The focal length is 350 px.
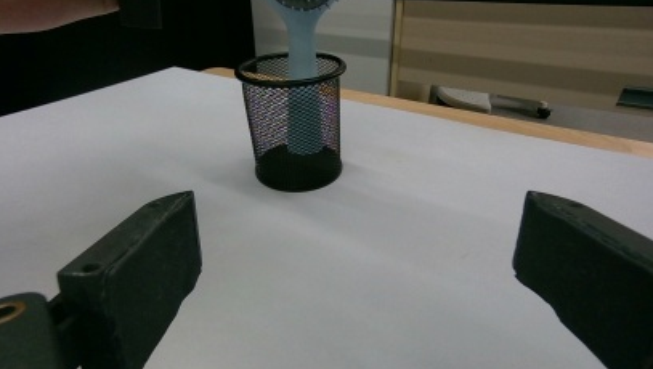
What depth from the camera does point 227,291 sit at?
0.216 metres

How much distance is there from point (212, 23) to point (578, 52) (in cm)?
132.3

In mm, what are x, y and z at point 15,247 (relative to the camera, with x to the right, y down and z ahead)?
(-226, 46, 251)

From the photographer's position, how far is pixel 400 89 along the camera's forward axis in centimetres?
158.9

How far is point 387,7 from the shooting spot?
53.96 inches

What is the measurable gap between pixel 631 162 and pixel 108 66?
4.104 feet

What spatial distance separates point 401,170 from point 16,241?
0.316 metres

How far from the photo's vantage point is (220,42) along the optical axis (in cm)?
143.3

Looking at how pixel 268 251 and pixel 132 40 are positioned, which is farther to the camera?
pixel 132 40

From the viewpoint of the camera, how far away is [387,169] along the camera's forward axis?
0.334 metres

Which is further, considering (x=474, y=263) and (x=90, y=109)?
(x=90, y=109)

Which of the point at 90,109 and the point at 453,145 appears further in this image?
the point at 90,109

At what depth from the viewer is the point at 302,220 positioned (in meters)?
0.272

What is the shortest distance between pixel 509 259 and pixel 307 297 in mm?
137

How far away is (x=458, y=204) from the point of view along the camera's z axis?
0.285 metres

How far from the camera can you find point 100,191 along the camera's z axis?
311mm

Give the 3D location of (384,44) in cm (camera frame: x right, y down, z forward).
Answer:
(24.2, -58.9, 145.5)

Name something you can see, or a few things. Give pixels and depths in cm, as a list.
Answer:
- cup (297, 127): 27.5 cm
- brush handle (302, 39): 26.4 cm
